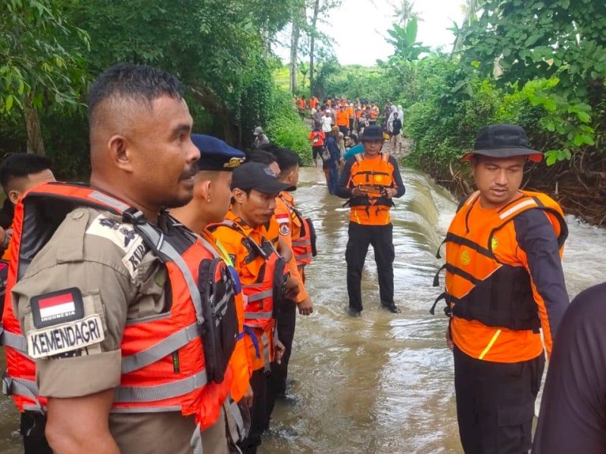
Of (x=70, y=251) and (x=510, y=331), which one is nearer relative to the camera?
(x=70, y=251)

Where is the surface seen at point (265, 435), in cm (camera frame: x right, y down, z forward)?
(-28, 156, 387)

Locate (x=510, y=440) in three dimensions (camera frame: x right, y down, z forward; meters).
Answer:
(1.04, 1.07, 2.59)

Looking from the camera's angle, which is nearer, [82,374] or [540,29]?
[82,374]

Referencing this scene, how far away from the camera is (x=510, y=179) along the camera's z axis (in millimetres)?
2729

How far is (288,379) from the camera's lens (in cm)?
471

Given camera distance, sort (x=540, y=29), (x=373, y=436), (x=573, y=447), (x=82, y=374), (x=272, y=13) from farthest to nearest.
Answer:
(x=272, y=13), (x=540, y=29), (x=373, y=436), (x=82, y=374), (x=573, y=447)

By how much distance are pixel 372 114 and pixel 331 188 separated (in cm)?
1357

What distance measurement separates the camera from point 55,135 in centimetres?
1568

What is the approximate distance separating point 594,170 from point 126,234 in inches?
494

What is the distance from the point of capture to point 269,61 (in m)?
20.5

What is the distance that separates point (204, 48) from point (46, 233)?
12.5 metres

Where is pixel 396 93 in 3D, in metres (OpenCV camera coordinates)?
(5.10, -7.28, 28.23)

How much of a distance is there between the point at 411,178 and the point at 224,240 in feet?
42.5

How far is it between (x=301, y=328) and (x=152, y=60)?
835 cm

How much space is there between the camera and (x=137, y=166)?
147 cm

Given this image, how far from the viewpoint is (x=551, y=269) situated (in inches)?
93.4

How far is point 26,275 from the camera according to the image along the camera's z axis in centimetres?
125

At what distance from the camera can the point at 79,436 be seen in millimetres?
1209

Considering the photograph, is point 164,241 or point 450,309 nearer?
point 164,241

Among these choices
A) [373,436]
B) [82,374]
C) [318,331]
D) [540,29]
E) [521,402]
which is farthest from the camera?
[318,331]

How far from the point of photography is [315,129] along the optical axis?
57.5 feet

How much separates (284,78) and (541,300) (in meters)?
45.0
